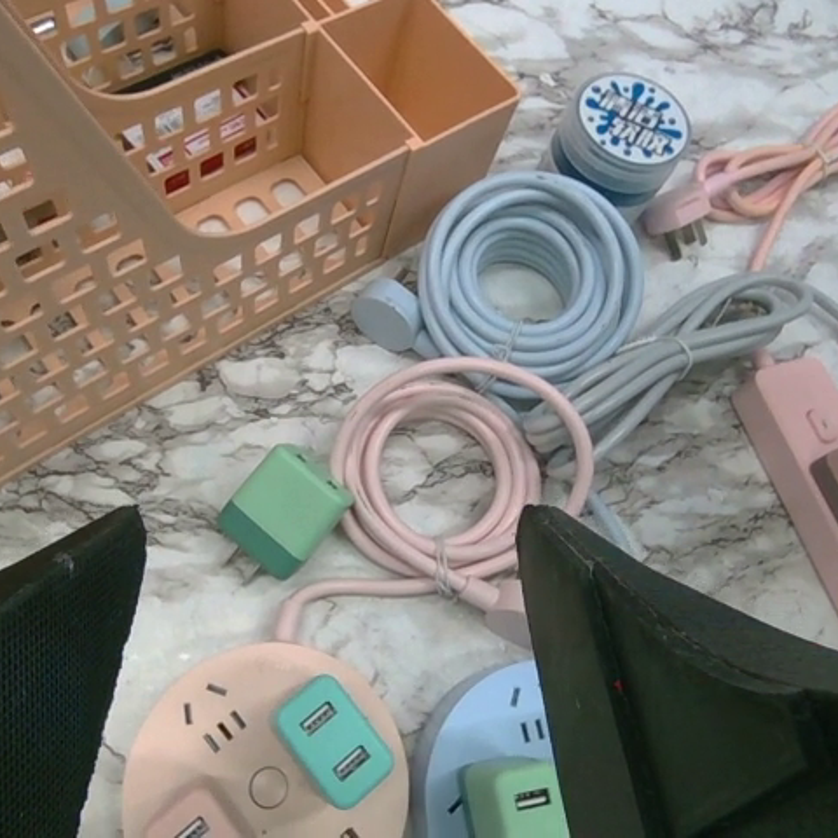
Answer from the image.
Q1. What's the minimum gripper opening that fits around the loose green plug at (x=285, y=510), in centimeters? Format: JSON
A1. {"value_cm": 4.1}

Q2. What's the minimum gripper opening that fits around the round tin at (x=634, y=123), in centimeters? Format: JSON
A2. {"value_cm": 6.1}

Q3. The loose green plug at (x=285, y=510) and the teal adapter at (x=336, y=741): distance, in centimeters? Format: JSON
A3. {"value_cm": 10.0}

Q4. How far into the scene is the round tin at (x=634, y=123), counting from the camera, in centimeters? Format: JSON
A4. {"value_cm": 38.2}

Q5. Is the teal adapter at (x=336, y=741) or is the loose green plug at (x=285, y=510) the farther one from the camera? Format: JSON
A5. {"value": "loose green plug"}

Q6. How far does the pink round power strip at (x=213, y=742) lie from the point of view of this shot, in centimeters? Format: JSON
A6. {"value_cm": 28.6}

